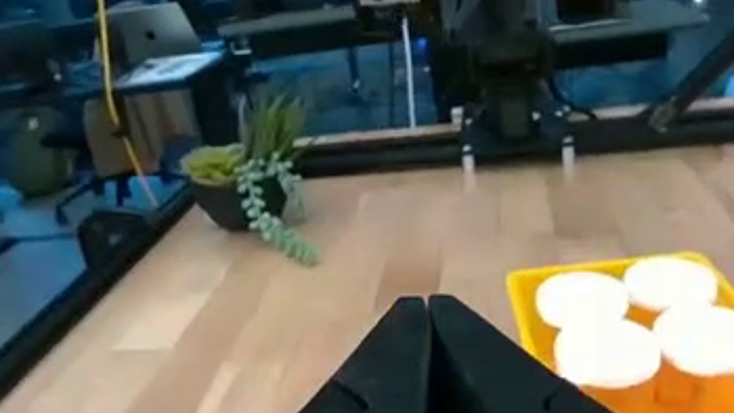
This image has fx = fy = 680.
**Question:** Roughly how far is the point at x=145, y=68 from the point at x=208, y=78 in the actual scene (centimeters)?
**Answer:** 25.9

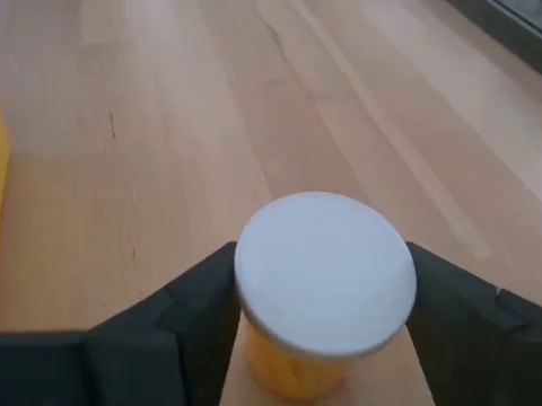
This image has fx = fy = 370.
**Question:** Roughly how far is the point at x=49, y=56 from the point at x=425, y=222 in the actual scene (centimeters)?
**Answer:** 26.3

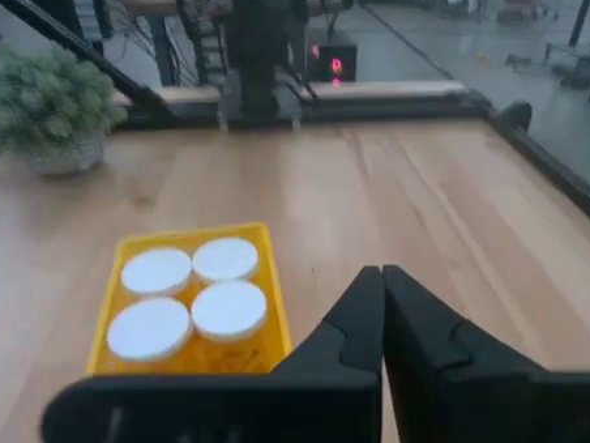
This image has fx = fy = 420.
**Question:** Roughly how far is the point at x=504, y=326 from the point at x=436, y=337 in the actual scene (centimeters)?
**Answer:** 29.9

